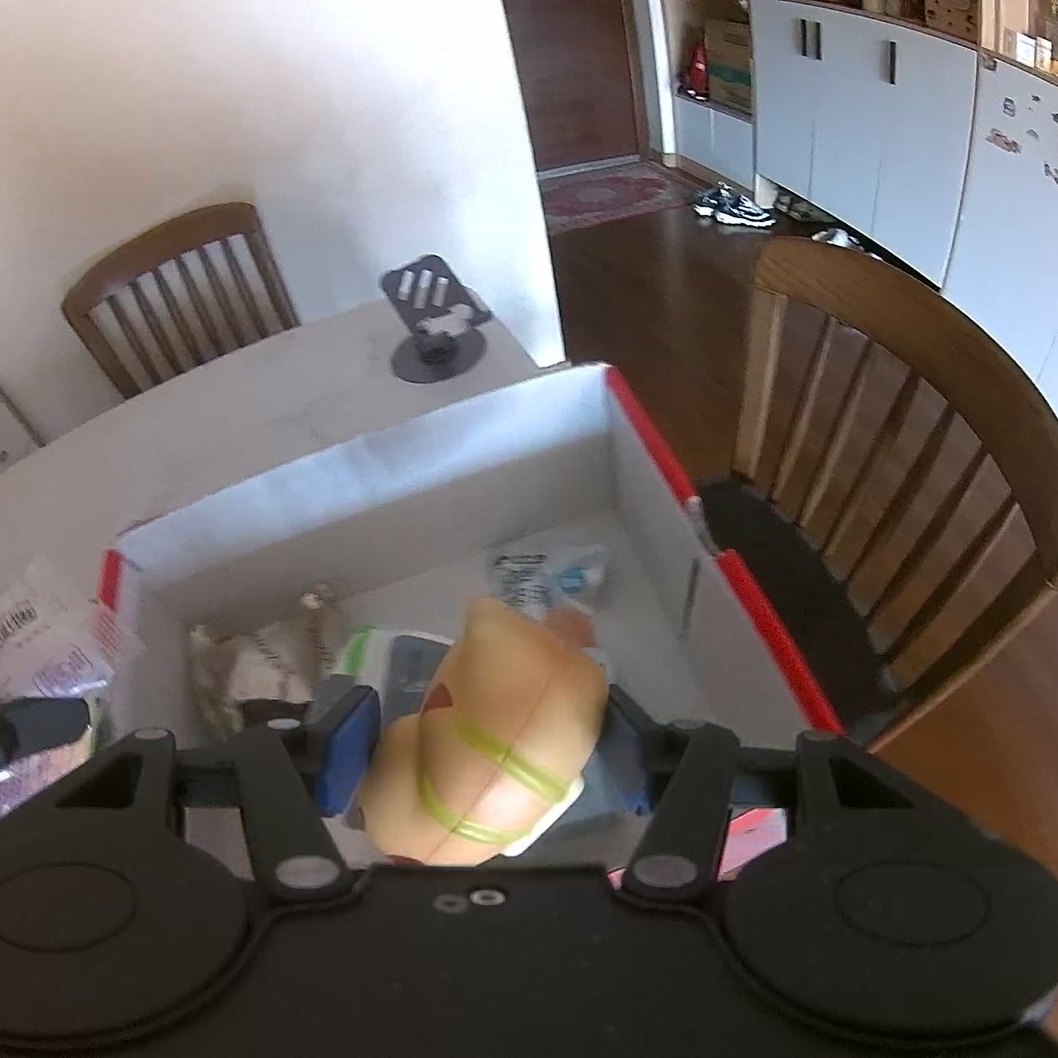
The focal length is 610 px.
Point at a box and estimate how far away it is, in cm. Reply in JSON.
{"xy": [395, 516], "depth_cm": 31.8}
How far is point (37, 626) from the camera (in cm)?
15.0
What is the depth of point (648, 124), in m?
2.311
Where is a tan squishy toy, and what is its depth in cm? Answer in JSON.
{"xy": [468, 776], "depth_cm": 11.3}
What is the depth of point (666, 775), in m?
0.093
